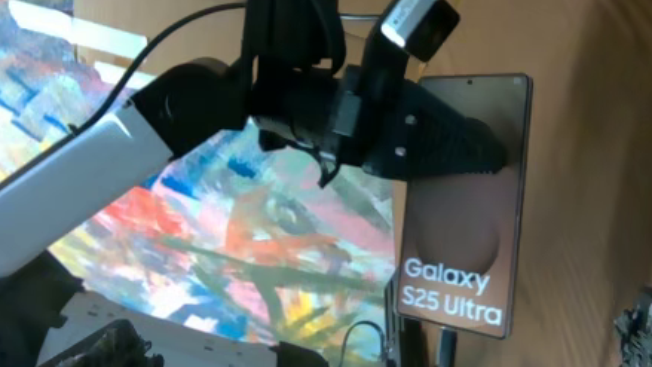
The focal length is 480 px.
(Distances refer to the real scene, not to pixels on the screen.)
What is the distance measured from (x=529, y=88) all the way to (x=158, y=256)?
1.15m

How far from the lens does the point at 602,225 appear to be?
31.0 cm

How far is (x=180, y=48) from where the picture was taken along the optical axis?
0.89 meters

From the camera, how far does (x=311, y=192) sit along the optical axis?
3.533ft

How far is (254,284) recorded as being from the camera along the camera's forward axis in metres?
1.31

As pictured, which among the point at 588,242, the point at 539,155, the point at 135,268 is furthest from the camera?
the point at 135,268

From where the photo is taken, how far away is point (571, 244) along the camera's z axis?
339mm

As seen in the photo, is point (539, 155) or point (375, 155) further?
point (539, 155)

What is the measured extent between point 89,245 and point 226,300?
37.3 cm

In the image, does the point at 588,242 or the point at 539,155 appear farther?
the point at 539,155

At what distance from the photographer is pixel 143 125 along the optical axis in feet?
1.16

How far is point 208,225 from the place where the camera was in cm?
117.3

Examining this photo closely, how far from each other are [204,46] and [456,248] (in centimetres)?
72.0

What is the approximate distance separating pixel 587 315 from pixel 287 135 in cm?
24.3

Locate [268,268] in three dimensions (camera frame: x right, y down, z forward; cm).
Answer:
(-14.4, 21.5, 125.8)

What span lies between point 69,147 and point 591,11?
426 mm

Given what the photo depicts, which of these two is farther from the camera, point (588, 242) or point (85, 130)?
point (85, 130)

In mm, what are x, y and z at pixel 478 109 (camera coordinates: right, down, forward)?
(96, -47, 294)

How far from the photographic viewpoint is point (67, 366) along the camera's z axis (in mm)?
77

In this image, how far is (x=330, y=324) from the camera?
1398 mm

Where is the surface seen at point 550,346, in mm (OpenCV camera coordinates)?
(160, 116, 334)

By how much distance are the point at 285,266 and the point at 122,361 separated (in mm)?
1171

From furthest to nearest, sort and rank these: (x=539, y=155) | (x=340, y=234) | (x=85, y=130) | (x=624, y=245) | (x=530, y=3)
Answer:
1. (x=340, y=234)
2. (x=530, y=3)
3. (x=539, y=155)
4. (x=85, y=130)
5. (x=624, y=245)
